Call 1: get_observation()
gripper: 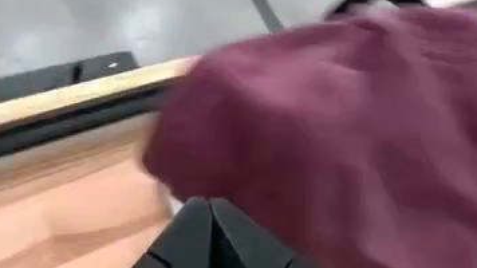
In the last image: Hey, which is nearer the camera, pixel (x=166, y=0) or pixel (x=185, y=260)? pixel (x=185, y=260)
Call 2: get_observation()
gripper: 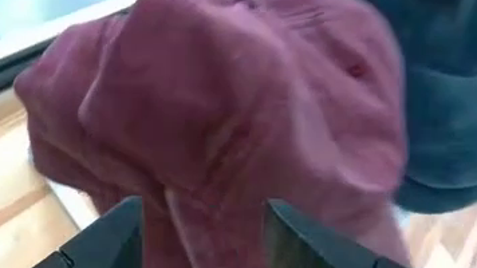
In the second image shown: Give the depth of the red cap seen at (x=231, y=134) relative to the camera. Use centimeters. 17.2
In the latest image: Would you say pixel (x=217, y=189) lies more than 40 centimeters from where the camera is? no
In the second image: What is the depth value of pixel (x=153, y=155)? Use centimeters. 18.7
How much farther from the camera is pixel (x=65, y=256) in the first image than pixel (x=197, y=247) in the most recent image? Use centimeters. 11.7
